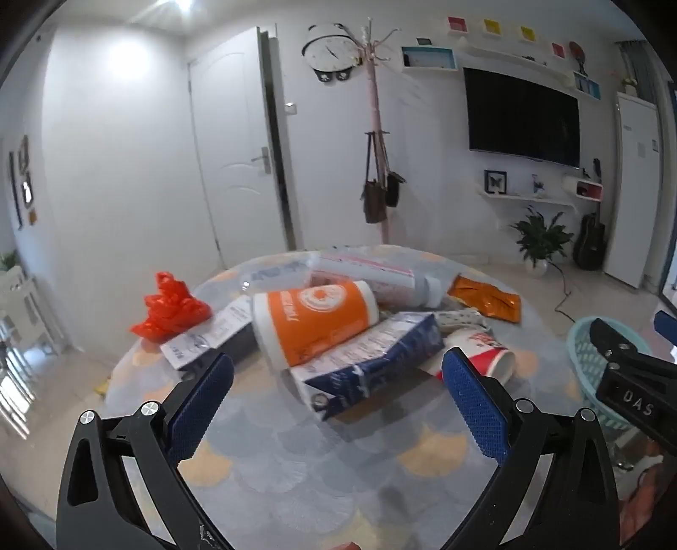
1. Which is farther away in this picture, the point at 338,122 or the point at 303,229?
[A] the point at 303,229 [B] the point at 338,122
A
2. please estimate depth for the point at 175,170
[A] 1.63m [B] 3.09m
A
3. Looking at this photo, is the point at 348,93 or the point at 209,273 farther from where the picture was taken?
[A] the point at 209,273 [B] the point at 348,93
A
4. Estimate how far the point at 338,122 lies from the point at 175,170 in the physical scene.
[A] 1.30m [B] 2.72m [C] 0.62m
A
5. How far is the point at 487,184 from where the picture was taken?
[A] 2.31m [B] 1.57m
B
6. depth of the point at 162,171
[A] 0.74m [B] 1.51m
B
